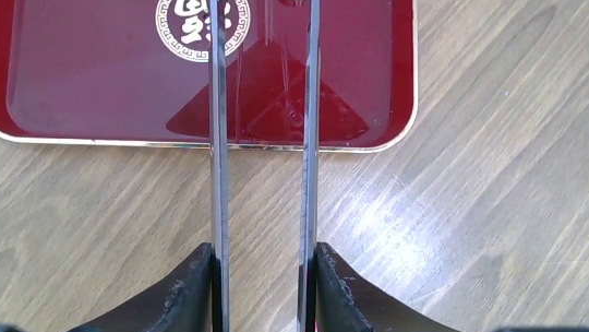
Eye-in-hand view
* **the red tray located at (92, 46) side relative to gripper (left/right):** left
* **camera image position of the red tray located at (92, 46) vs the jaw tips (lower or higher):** higher
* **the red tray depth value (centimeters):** 24.9
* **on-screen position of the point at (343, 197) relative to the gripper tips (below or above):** above
